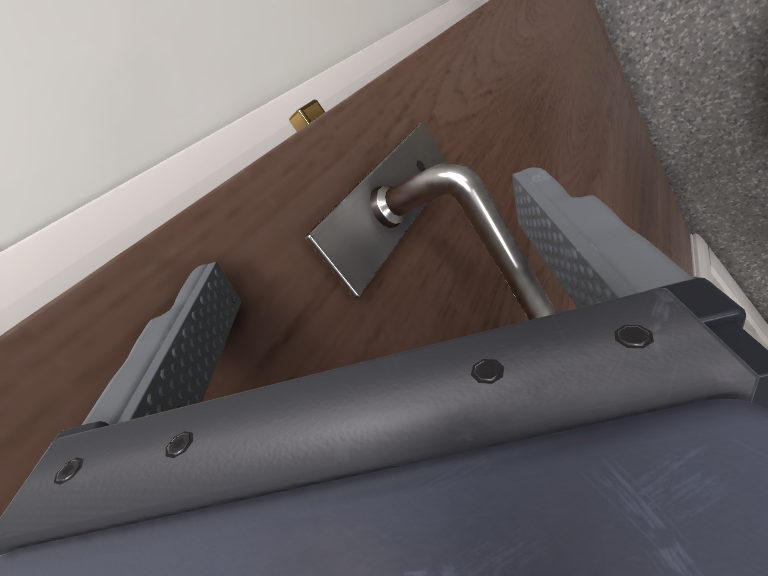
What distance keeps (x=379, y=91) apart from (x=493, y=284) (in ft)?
0.536

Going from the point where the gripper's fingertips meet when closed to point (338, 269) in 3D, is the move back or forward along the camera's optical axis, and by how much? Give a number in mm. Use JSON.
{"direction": "forward", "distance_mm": 56}

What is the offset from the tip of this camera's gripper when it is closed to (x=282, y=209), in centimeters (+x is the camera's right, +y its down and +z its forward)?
(-4.2, -2.1, 4.6)

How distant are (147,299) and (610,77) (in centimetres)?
100.0

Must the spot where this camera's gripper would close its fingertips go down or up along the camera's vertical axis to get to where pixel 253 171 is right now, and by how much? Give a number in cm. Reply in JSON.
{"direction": "up", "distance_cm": 3.7}

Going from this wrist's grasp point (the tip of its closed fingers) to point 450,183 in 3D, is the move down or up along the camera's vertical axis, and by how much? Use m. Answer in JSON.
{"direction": "up", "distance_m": 0.036}

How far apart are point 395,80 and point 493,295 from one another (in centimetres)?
17.3

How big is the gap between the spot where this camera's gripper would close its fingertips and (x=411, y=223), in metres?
0.113

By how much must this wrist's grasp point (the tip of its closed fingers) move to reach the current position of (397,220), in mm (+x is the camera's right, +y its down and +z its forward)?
(15, -22, 88)

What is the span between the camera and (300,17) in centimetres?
49.4

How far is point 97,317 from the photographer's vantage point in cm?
13.8

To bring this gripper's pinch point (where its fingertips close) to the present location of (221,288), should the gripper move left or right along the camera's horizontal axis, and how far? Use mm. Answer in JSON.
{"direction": "left", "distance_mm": 53}

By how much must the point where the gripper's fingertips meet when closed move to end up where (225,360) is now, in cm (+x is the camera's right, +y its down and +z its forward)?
(-5.6, 4.5, 1.0)

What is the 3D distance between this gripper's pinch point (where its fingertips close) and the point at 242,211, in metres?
0.066

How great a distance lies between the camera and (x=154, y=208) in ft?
0.967

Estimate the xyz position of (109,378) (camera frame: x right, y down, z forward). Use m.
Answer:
(-0.090, 0.030, 0.137)

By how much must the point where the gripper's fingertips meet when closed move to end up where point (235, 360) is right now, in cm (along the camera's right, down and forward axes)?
(-5.3, 4.6, 1.3)

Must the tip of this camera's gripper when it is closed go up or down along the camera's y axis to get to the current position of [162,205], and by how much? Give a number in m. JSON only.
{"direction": "up", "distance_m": 0.042}

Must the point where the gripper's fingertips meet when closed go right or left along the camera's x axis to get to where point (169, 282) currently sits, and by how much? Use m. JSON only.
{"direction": "left", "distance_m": 0.074}

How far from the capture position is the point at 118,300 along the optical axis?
0.144m
